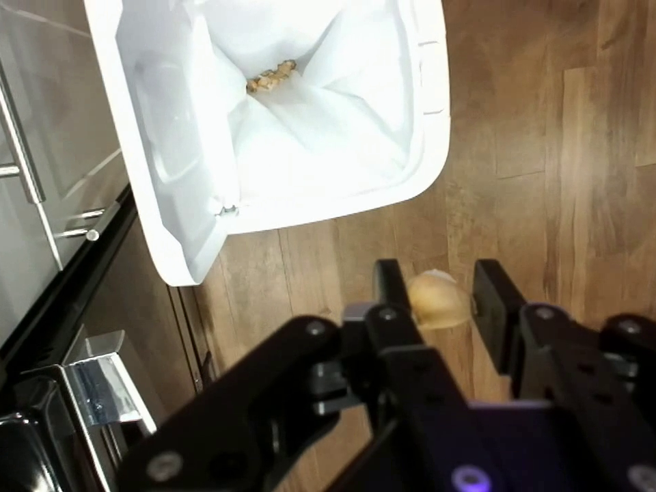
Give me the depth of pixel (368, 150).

2.5 feet or so.

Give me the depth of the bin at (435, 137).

2.2 feet or so.

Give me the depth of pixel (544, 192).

4.5 feet or so.

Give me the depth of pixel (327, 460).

5.1 feet or so.

